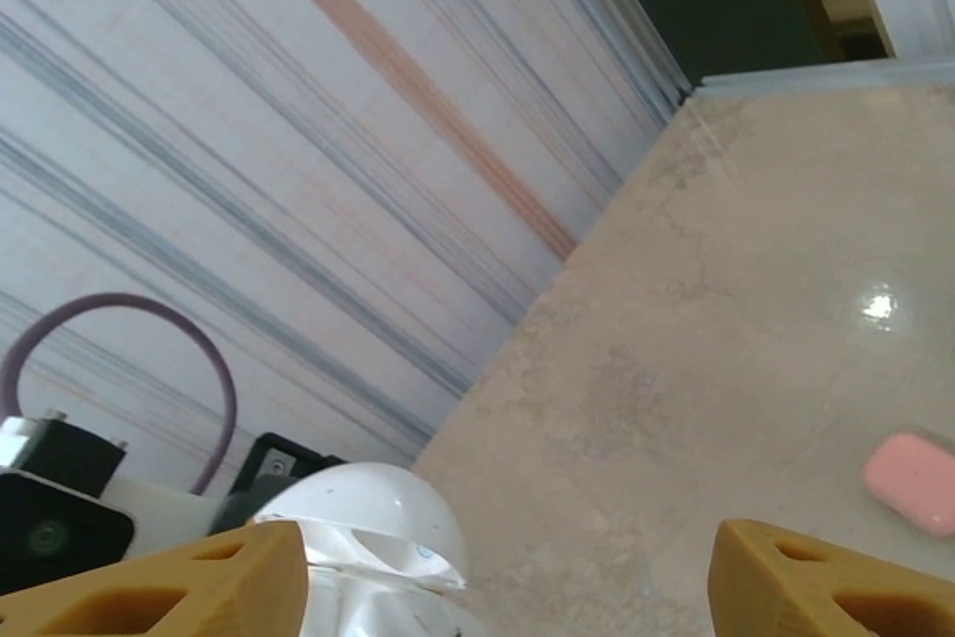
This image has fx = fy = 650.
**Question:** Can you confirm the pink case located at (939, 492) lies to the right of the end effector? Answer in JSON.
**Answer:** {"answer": true}

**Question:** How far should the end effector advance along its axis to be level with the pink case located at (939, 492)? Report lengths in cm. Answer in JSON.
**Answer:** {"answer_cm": 20.8}

